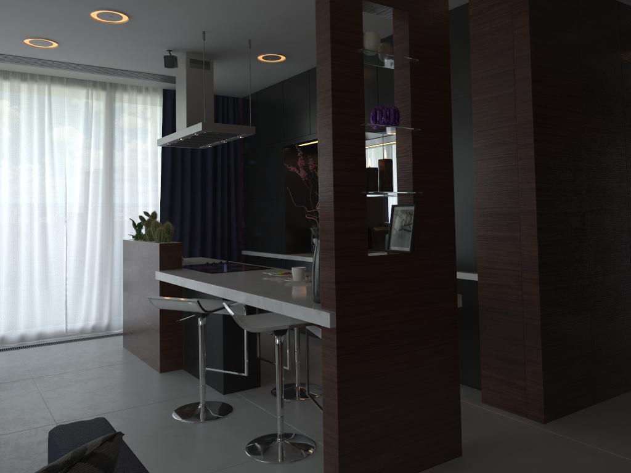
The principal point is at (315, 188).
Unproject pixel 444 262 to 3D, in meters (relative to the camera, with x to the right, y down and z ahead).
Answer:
(0.61, 0.35, 2.59)

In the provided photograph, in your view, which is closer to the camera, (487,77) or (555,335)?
(555,335)

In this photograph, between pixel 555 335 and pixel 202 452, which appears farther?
pixel 555 335

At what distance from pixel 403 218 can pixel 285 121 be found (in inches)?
127

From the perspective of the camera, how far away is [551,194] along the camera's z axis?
3101 millimetres

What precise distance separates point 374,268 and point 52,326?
4.14m

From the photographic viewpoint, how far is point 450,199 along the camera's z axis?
2.64m

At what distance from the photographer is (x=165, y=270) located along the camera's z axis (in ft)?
13.4

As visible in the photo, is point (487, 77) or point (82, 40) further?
point (82, 40)

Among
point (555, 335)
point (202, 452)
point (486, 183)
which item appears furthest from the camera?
point (486, 183)

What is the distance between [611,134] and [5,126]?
16.8ft

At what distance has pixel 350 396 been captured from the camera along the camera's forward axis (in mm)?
2243

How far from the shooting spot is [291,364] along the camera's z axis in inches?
166

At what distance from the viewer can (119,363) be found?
4361mm

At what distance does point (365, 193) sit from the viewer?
7.62 ft

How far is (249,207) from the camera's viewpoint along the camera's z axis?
6193 millimetres

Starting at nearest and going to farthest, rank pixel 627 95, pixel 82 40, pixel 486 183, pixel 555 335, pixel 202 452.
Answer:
pixel 202 452
pixel 555 335
pixel 486 183
pixel 627 95
pixel 82 40

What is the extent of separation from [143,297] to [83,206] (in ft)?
5.01

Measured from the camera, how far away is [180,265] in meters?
4.18

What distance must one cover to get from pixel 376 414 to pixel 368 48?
157 centimetres

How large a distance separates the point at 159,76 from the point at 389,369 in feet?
13.1

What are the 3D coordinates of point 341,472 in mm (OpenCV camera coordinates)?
(106, 1148, 2198)

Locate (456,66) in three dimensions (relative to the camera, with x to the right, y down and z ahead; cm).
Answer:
(95, -82, 369)
